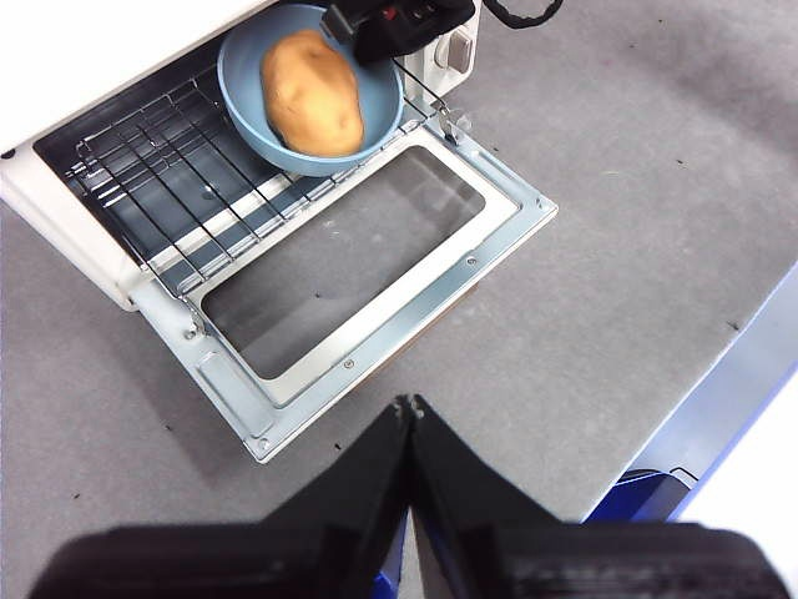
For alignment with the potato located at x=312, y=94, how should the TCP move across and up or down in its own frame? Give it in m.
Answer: The in-plane displacement from the gripper axis to the potato located at x=312, y=94 amounts to 0.066 m left and 0.067 m up.
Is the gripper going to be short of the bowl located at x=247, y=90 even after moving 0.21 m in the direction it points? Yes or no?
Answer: yes
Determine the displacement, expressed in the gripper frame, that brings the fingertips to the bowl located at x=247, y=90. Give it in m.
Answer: In the end effector's own frame, reaching the bowl located at x=247, y=90 takes a move of 0.118 m left, 0.069 m up and 0.338 m forward.
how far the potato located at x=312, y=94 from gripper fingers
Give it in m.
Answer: The gap between the jaw tips and the potato located at x=312, y=94 is about 0.323 m.
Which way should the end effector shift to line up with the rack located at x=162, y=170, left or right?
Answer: In this image, the rack located at x=162, y=170 sits on the gripper's left.
